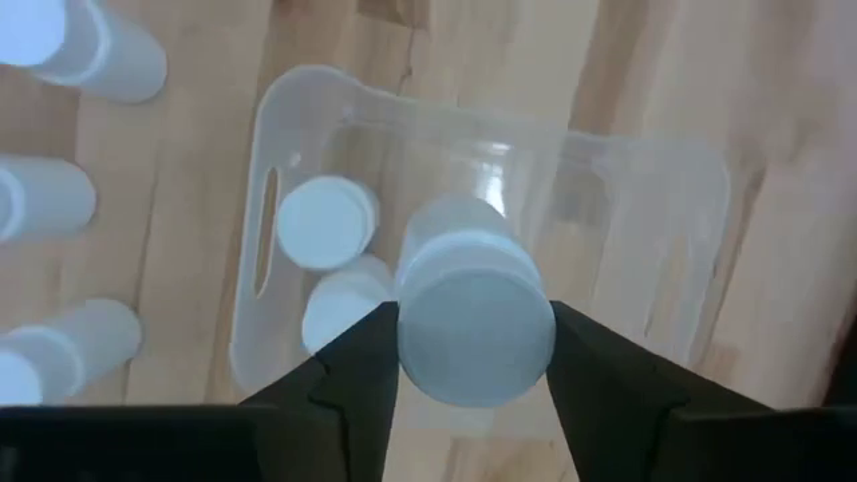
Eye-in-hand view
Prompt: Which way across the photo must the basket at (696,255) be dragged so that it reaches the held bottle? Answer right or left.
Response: left

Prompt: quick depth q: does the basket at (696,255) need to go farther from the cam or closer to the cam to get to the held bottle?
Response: closer

